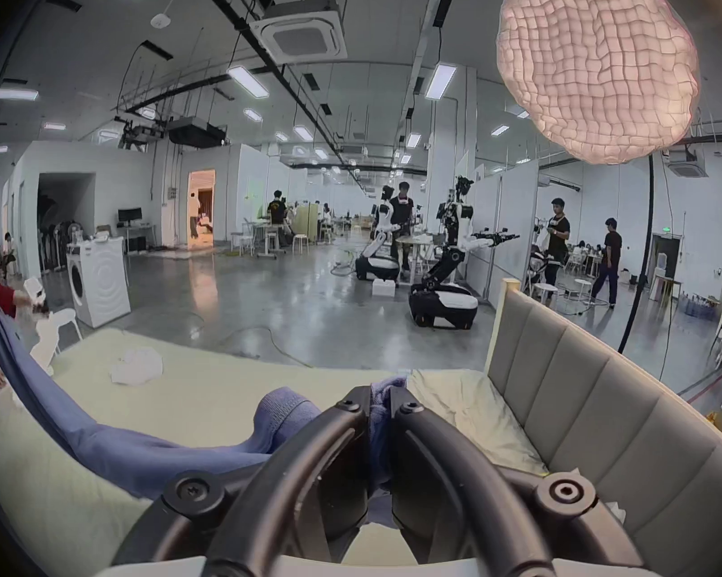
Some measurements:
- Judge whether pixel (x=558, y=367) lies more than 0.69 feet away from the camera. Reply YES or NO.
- YES.
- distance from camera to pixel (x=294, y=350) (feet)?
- 6.4 feet.
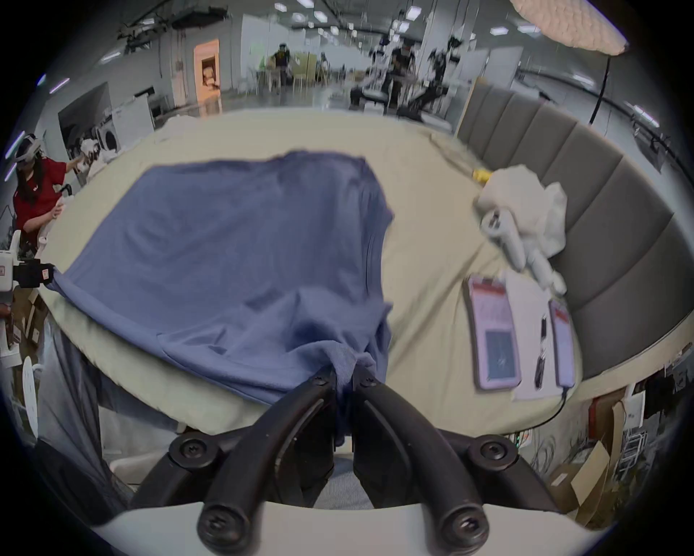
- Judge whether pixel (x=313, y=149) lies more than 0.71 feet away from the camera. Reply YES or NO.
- YES.
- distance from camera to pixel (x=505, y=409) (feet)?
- 0.5 feet.
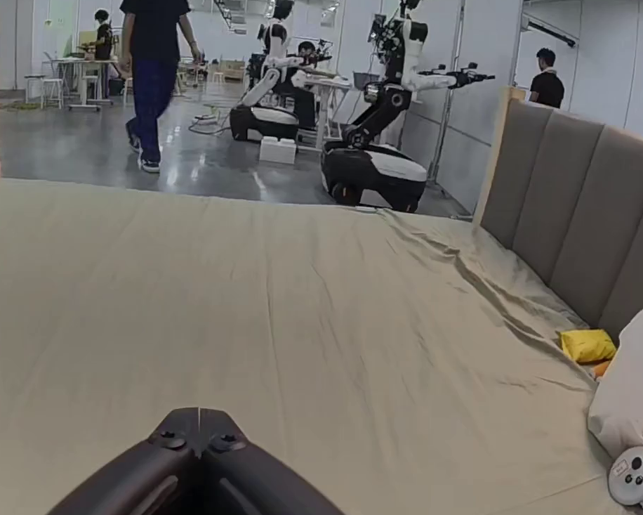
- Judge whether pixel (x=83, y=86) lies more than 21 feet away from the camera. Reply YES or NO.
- NO.
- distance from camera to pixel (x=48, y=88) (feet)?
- 15.4 feet.
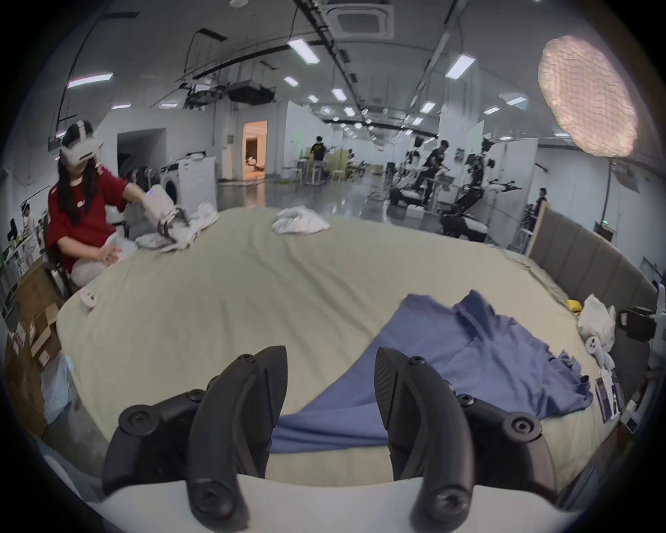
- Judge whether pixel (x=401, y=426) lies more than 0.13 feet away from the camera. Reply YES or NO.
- YES.
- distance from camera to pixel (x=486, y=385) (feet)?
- 0.8 feet.
